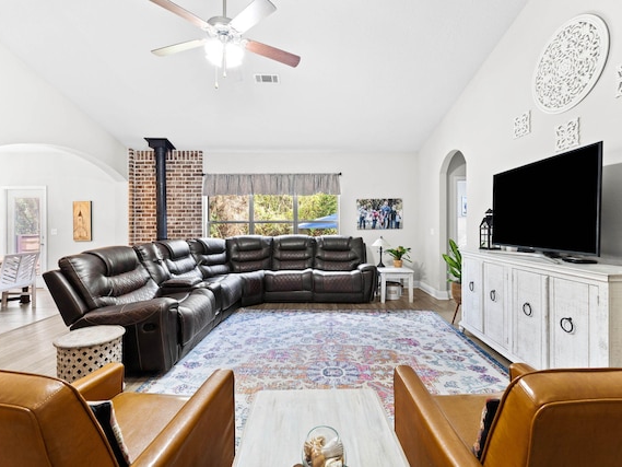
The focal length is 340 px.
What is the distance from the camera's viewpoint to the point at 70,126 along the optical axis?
4.65m

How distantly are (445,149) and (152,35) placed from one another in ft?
12.8

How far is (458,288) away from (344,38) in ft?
9.75

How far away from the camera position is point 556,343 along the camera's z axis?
2120 mm

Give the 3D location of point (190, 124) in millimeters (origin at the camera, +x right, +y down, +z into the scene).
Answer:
(-1860, -1691, 5262)

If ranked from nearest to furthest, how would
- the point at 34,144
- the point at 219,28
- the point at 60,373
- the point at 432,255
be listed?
the point at 60,373
the point at 219,28
the point at 34,144
the point at 432,255

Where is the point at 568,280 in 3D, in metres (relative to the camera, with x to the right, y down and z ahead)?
(1.55, 0.28, 2.01)

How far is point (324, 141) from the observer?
5763 mm

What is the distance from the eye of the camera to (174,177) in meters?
6.20

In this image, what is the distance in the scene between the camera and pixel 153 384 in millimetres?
2425

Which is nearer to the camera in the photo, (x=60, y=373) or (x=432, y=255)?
(x=60, y=373)

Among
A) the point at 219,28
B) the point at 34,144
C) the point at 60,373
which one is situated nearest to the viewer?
the point at 60,373

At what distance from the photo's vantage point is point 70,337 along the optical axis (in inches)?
86.4

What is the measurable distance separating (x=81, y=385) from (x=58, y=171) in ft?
21.1

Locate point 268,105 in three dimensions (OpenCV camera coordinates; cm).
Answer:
(-60, -180, 476)

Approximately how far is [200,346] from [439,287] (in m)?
3.56

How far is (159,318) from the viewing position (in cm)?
255

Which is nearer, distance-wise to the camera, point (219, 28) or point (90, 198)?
point (219, 28)

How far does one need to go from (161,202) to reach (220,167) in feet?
3.92

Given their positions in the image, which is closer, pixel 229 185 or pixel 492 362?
pixel 492 362

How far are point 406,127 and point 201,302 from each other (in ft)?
13.0

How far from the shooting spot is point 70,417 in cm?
69

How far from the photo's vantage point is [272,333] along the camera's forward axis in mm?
3573
